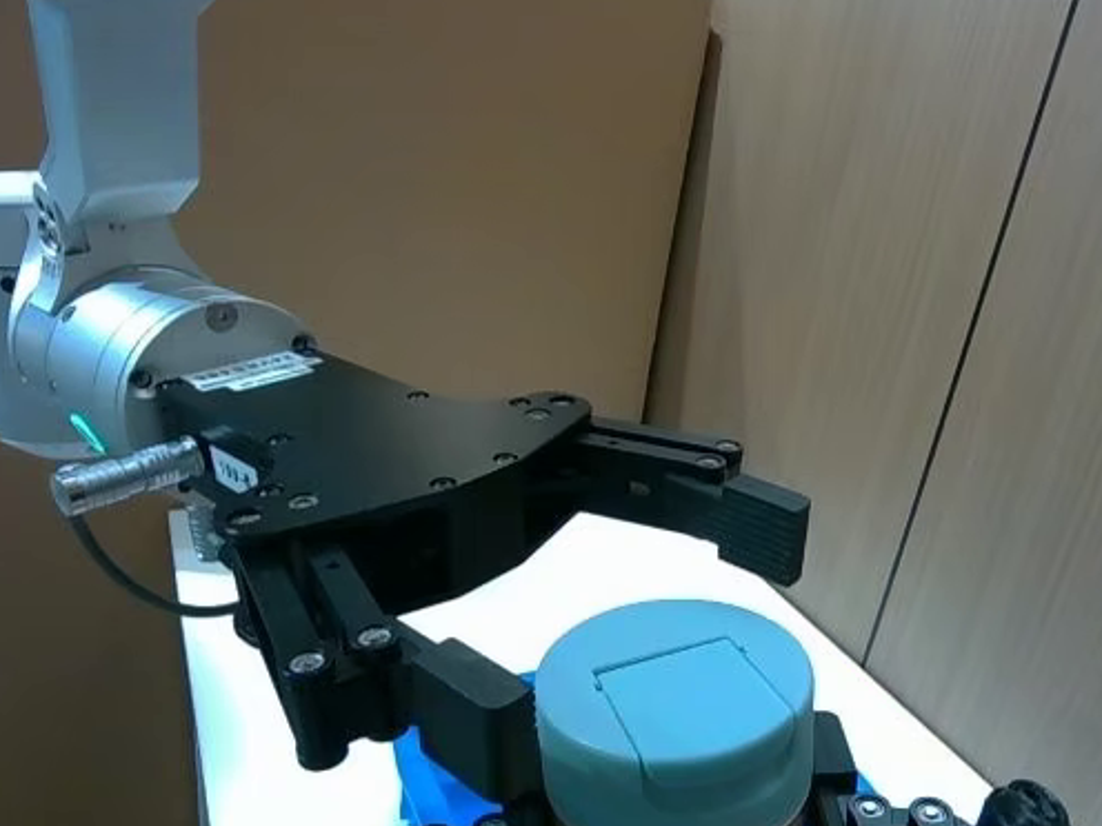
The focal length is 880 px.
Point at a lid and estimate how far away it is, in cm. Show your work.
Position in the image: (672, 711)
Edge pixels: (538, 731), (814, 731)
Apparent size = 814 - 538 = 276 px
True size ≈ 4.2 cm
Depth = focal length · true size / apparent size = 880 · 4.2 / 276 = 13.4 cm
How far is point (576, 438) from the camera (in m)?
0.203
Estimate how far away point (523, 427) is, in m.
0.195
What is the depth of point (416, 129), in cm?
75.2
